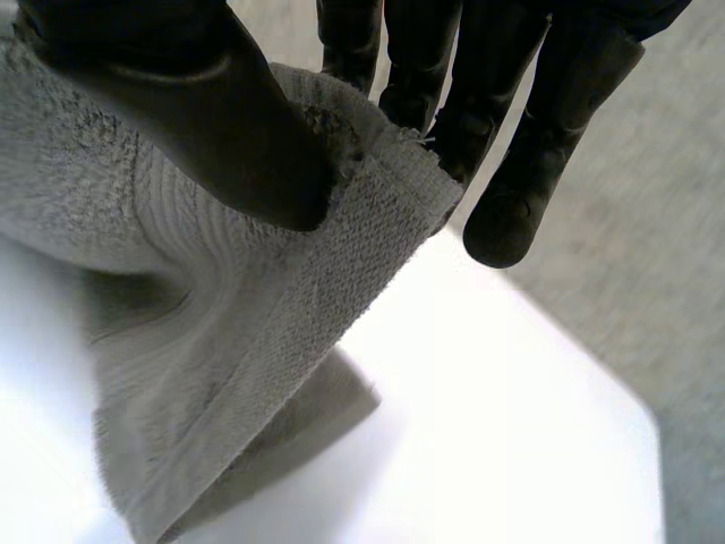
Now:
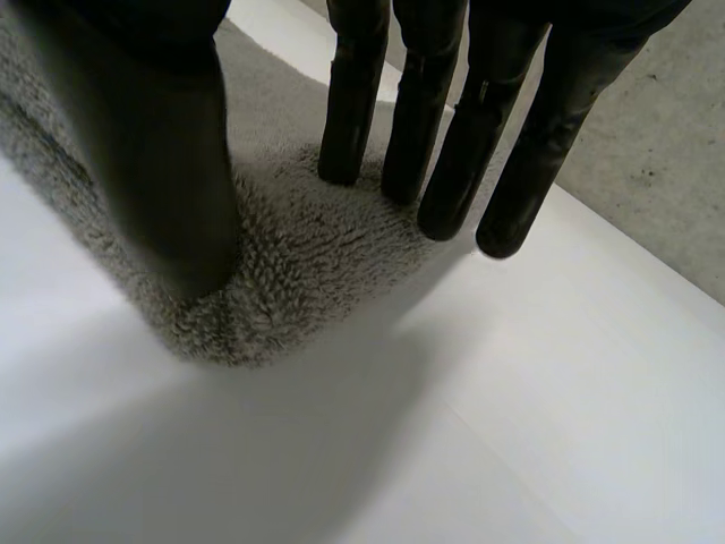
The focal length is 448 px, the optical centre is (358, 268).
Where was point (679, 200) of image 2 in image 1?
[479, 195]
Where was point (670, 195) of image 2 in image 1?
[473, 191]
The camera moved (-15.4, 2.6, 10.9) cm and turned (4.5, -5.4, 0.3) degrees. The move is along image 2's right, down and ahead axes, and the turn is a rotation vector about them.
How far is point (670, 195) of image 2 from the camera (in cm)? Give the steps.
In image 1: (473, 191)
Lens distortion: small
With the camera's turn undone = (473, 191) rotated by (-4.5, 5.4, -0.3) degrees = (517, 224)
Parallax in x = 517 − 670 = -153 px
Pixels from centre = 517 − 358 = 159 px
Depth = (focal length × move right − pixels from centre × move ahead) / parallax = (448 × (-15.4) − 159 × 10.9) / (-153) = (-6899.2 − 1733.1) / (-153) = -8632.3 / (-153) = 56.4 cm
